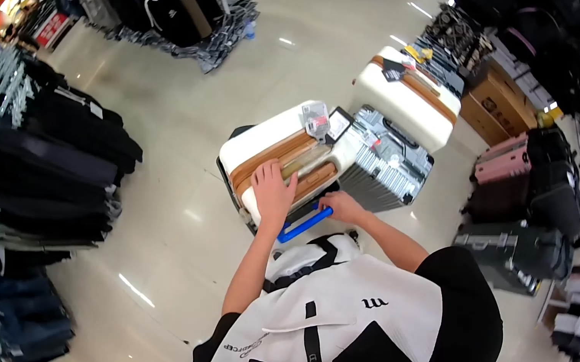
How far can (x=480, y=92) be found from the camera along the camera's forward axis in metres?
1.46

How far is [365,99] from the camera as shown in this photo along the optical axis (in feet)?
3.32

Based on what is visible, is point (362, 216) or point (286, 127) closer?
point (362, 216)

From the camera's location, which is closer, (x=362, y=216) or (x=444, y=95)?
(x=362, y=216)

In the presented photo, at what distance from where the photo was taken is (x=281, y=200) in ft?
1.76

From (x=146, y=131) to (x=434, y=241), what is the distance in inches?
104.06

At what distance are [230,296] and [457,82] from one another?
1587 millimetres

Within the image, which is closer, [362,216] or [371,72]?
[362,216]

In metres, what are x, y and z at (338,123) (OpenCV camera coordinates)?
(0.126, -0.151, 0.597)

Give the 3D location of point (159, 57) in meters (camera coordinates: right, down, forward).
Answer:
(-1.288, -1.267, 1.848)

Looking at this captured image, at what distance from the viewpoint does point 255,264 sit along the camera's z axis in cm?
46.6

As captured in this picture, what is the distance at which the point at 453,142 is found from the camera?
74.01 inches

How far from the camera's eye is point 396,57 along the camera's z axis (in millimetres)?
926

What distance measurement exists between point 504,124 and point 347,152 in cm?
222.6

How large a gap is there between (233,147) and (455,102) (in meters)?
1.06

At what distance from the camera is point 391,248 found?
1.485 feet

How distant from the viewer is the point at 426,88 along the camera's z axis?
0.90 metres

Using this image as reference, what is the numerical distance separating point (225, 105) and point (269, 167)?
149.1 cm

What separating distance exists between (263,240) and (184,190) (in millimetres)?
1369

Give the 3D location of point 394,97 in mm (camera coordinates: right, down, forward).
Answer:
(455, -370, 912)

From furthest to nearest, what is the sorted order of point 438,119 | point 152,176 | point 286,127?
point 152,176, point 438,119, point 286,127

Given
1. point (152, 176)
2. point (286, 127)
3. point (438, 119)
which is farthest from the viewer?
point (152, 176)

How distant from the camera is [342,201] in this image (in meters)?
0.66
